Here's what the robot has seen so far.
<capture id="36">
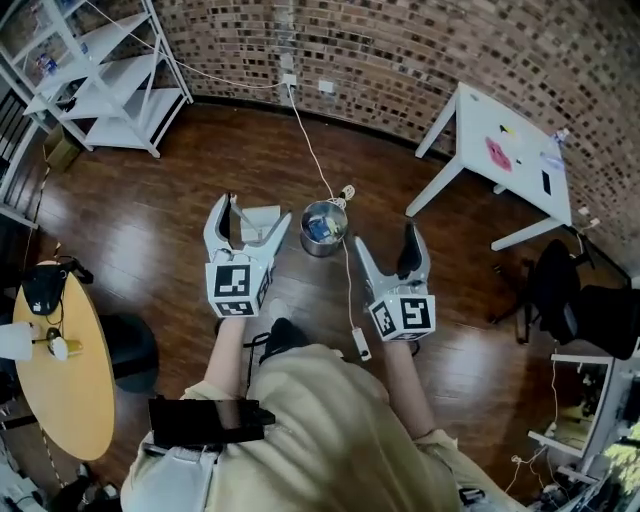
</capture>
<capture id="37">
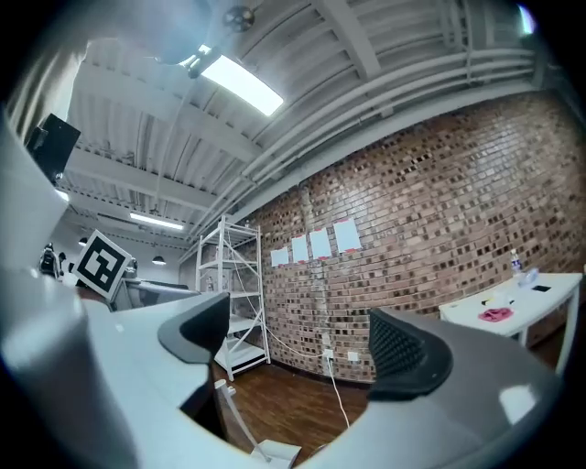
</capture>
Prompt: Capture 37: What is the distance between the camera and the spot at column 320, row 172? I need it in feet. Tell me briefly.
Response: Looks like 5.3 feet.

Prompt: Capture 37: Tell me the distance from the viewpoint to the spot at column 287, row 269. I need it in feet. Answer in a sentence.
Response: It's about 5.3 feet away.

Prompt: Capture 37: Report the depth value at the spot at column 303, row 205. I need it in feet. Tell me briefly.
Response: About 5.5 feet from the camera.

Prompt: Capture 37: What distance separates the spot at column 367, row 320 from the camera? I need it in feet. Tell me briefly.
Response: About 3.1 feet from the camera.

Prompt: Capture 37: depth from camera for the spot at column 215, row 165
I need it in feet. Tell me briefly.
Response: About 6.6 feet from the camera.

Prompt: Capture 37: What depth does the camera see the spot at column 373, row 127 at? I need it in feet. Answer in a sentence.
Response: It's roughly 4.1 feet from the lens.

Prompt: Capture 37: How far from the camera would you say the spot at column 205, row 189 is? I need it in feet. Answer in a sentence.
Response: I'd say 8.3 feet.

